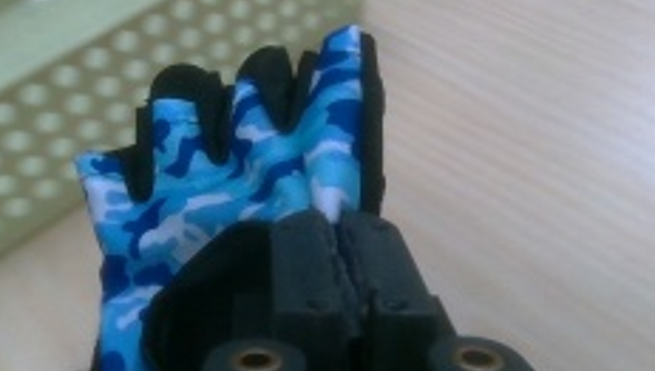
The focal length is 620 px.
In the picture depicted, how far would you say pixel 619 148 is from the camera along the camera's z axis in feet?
0.981

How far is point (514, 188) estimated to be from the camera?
0.286 meters

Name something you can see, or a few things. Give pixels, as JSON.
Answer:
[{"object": "blue camouflage glove", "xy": [239, 182]}]

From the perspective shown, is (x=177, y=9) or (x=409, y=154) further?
(x=409, y=154)

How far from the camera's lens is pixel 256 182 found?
141mm

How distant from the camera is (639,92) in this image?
322mm

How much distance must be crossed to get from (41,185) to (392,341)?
0.236 meters

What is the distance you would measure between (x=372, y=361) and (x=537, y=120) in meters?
0.262

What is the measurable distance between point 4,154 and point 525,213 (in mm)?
223

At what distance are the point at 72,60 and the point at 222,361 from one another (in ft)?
0.695

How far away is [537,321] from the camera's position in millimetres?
243

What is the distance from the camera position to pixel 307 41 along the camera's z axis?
13.77 inches

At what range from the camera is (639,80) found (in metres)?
0.328

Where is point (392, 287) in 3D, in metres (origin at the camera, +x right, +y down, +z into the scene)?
(0.008, 0.013, 0.081)

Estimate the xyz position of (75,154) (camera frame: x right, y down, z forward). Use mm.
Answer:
(-115, -14, 271)

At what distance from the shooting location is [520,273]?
0.846 feet

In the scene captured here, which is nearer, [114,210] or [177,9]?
[114,210]

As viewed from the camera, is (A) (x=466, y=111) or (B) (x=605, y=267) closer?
(B) (x=605, y=267)
